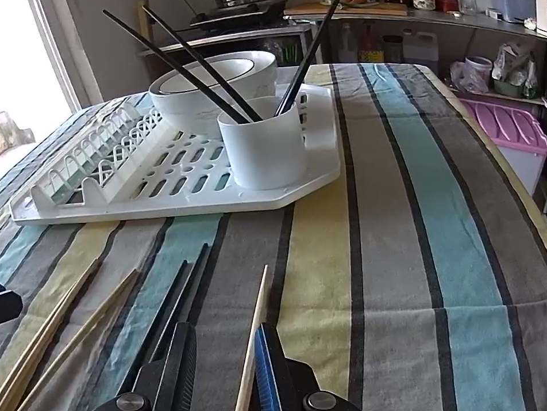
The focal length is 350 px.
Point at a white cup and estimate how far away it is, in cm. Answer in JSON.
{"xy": [268, 156], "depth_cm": 26.9}
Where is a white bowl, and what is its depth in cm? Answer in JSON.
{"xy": [248, 73], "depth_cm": 35.0}
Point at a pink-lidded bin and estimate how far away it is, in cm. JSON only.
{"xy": [516, 133], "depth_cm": 91.7}
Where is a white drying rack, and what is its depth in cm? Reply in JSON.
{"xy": [133, 166], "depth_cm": 38.8}
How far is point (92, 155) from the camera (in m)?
0.437
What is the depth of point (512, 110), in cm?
102.8
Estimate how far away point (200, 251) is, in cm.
26.8
